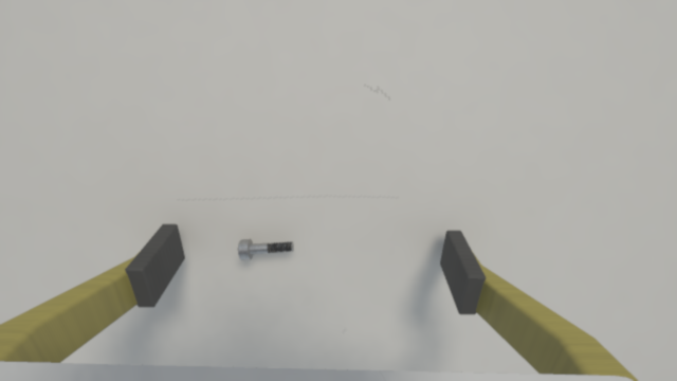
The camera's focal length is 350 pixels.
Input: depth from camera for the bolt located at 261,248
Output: 126 mm
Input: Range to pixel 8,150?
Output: 115 mm
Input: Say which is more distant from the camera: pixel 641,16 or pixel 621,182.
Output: pixel 621,182
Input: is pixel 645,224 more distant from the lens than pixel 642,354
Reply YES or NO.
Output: NO
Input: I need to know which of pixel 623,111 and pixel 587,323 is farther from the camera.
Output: pixel 587,323
